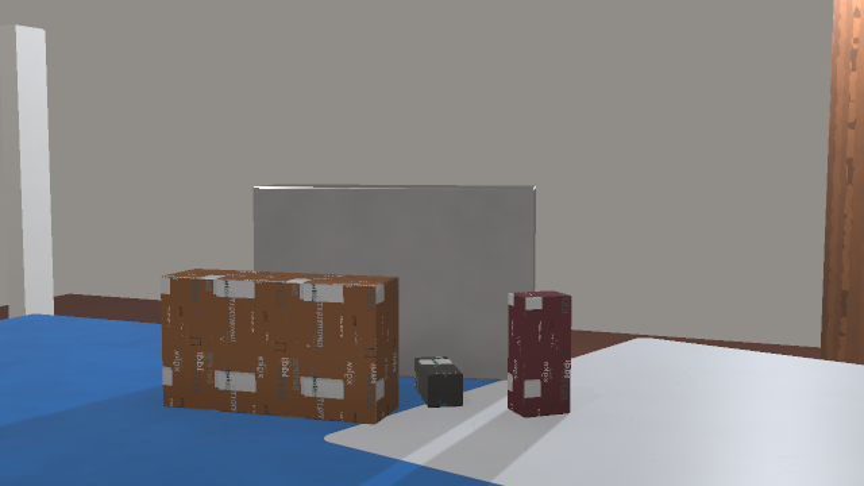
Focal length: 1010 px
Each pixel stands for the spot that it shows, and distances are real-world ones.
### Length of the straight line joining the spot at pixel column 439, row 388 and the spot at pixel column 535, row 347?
7 centimetres

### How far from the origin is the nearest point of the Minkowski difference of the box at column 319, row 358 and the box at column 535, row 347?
7 centimetres

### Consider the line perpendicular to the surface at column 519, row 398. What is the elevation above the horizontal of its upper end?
0°

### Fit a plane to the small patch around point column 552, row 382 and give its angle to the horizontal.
90°

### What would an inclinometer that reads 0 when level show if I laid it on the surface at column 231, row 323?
90°

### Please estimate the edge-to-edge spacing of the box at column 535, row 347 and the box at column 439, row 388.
3 centimetres

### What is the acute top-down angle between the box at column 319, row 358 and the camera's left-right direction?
17°

